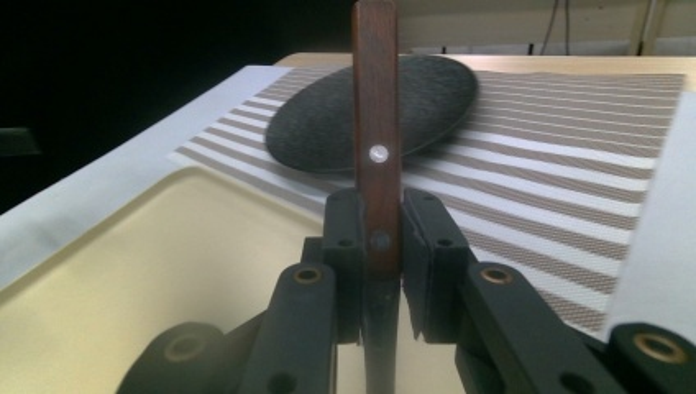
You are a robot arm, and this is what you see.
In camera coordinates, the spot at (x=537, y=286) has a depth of 183mm.
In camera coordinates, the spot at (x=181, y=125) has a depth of 499mm.
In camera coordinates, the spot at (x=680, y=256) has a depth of 174mm.
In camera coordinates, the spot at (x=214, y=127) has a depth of 461mm.
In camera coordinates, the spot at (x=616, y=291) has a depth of 170mm.
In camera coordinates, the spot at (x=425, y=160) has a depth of 288mm.
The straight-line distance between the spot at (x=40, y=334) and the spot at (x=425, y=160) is 317mm.
